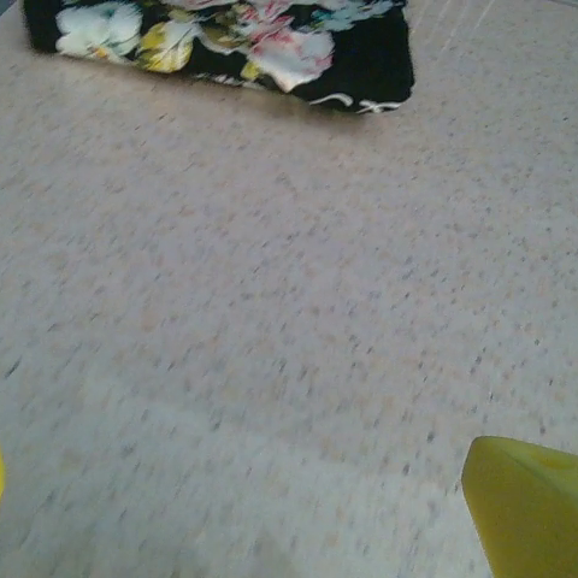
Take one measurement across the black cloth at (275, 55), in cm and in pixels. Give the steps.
True size ~ 20.9 cm
Opposite edges: (70, 55), (410, 55)
Size in pixels = 410 - 70 = 340 px
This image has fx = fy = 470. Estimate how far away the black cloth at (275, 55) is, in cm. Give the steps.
Distance from the camera = focal length * true size / size in pixels = 470 * 20.9 / 340 = 28.9 cm
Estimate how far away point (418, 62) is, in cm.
34.6
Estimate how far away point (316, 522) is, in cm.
17.4
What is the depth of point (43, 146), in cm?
25.7
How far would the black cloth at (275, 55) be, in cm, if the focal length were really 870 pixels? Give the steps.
Distance from the camera = focal length * true size / size in pixels = 870 * 20.9 / 340 = 53.5 cm
